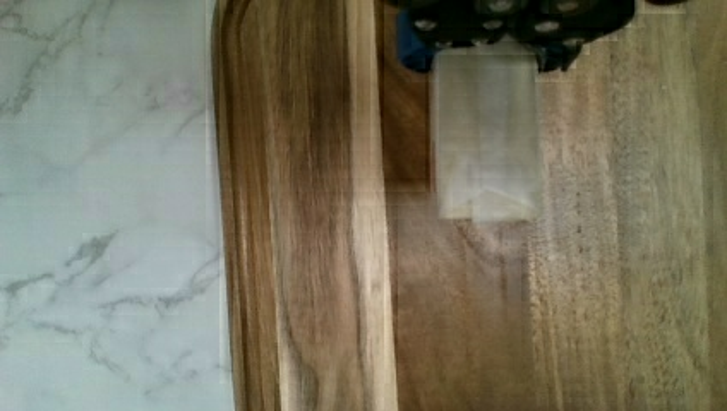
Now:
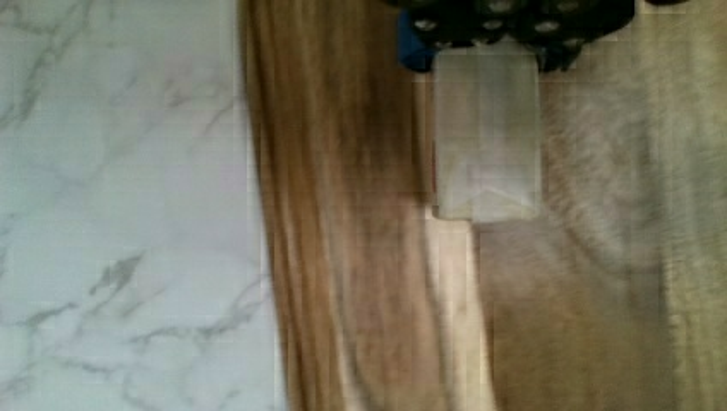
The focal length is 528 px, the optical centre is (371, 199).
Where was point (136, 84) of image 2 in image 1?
[119, 90]
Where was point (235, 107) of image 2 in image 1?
[205, 113]
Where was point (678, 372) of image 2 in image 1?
[533, 340]
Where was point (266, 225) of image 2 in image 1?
[224, 213]
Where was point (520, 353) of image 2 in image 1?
[419, 322]
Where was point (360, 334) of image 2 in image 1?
[295, 304]
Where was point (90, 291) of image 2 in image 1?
[65, 264]
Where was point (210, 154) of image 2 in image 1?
[179, 152]
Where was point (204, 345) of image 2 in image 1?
[164, 312]
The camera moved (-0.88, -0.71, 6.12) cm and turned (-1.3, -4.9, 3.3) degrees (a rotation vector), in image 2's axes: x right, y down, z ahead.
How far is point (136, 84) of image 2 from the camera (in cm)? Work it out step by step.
Same point in image 1: (119, 90)
Lens distortion: small
Corrected for the turn = (119, 90) rotated by (1.3, 4.9, -3.3) degrees = (165, 95)
Disparity in x = 165 − 136 = 29 px
Pixels from centre = 165 − 371 = -206 px
Depth = (focal length × move right − pixels from centre × move ahead) / disparity = (528 × (-0.88) − (-206) × 6.12) / 29 = (-464.64 − (-1260.72)) / 29 = 796.08 / 29 = 27.5 cm
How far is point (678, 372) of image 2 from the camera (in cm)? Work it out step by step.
Same point in image 1: (533, 340)
Lens distortion: small
Corrected for the turn = (533, 340) rotated by (1.3, 4.9, -3.3) degrees = (591, 320)
Disparity in x = 591 − 678 = -87 px
Pixels from centre = 591 − 371 = 220 px
Depth = (focal length × move right − pixels from centre × move ahead) / disparity = (528 × (-0.88) − 220 × 6.12) / (-87) = (-464.64 − 1346.4) / (-87) = -1811.04 / (-87) = 20.8 cm
